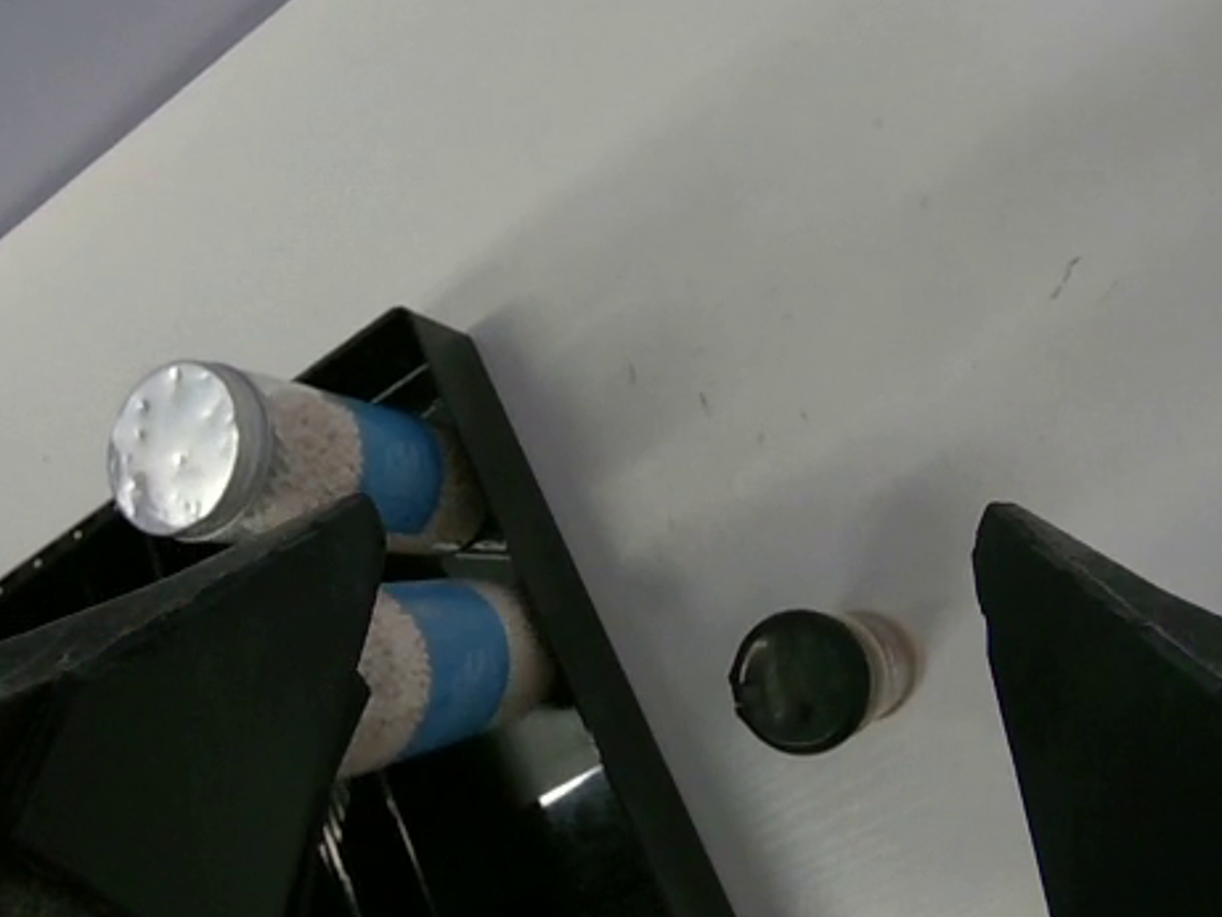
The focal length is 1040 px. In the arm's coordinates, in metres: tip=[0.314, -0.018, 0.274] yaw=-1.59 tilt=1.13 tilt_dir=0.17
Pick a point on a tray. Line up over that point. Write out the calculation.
Tray: pixel (560, 616)
Where the gripper would land: (964, 592)
Offset right in the picture ≈ -0.149 m
Offset up in the picture ≈ -0.009 m
Picture right, in the arm's axes = (cos(yaw), sin(yaw)) = (cos(-1.59), sin(-1.59)) = (-0.019, -1.000)
Picture up, in the arm's axes = (-sin(yaw), cos(yaw)) = (1.000, -0.019)
Move = offset right × picture right + offset up × picture up = -0.149 × (-0.019, -1.000) + (-0.009) × (1.000, -0.019) = (-0.006, 0.149) m
Target = tip + move = (0.314, -0.018) + (-0.006, 0.149) = (0.308, 0.131) m
Length of the move = √((-0.006)² + 0.149²) = 0.149 m
Already lined up (within 0.02 m)? 0.149 ≥ 0.02, so no
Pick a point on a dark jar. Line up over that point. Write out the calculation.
Dark jar: pixel (801, 682)
Where the gripper would land: (964, 592)
Offset right in the picture ≈ -0.031 m
Offset up in the picture ≈ -0.029 m
Picture right, in the arm's axes = (cos(yaw), sin(yaw)) = (cos(-1.59), sin(-1.59)) = (-0.019, -1.000)
Picture up, in the arm's axes = (-sin(yaw), cos(yaw)) = (1.000, -0.019)
Move = offset right × picture right + offset up × picture up = -0.031 × (-0.019, -1.000) + (-0.029) × (1.000, -0.019) = (-0.028, 0.032) m
Target = tip + move = (0.314, -0.018) + (-0.028, 0.032) = (0.286, 0.014) m
Length of the move = √((-0.028)² + 0.032²) = 0.043 m
Already lined up (within 0.02 m)? 0.043 ≥ 0.02, so no
